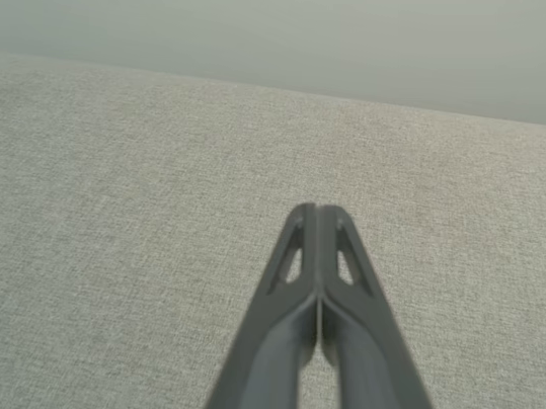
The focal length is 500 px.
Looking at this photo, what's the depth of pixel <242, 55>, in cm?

I'd estimate 67.8cm.

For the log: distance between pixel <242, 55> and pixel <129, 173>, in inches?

Best guess: 15.5in.

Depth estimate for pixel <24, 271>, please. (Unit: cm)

That's 27.3cm.

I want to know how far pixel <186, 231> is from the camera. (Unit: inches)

About 11.7in.

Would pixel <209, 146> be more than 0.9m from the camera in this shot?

Nope

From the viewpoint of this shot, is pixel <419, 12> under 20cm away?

Nope

